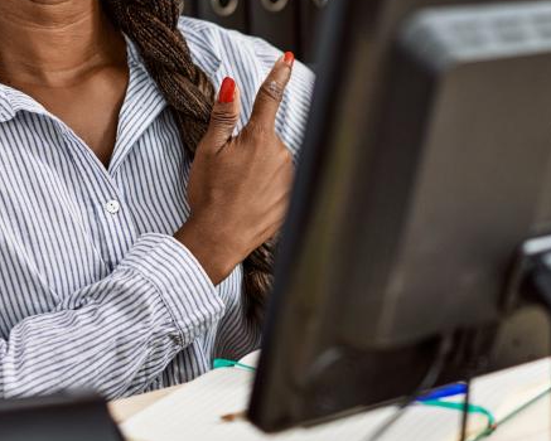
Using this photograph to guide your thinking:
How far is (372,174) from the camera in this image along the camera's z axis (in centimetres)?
68

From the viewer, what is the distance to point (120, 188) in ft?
4.51

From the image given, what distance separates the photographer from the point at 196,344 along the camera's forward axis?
4.45 ft

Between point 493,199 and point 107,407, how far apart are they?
9.8 inches

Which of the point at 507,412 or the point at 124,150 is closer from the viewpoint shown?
the point at 507,412

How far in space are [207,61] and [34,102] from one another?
24 cm

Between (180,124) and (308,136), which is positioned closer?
(308,136)

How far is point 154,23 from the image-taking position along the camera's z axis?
1.46m

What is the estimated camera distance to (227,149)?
132 cm

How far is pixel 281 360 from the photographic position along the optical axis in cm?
76

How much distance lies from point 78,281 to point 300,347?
2.01 ft

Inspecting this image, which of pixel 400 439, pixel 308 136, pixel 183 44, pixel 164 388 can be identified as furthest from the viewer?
pixel 183 44

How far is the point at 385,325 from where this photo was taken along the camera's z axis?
0.74 metres

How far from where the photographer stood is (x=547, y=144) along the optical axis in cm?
74

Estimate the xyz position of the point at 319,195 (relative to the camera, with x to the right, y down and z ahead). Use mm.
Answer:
(21, -12, 695)

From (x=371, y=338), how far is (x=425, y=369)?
0.10 metres

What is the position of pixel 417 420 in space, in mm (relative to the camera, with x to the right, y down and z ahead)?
(98, 137, 987)

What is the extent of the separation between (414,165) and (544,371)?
17.3 inches

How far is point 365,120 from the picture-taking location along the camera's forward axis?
669 mm

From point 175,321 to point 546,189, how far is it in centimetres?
53

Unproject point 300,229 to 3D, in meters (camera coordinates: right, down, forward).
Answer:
(0.01, 0.00, 0.71)

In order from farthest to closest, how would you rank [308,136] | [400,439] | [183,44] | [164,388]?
[183,44] → [164,388] → [400,439] → [308,136]
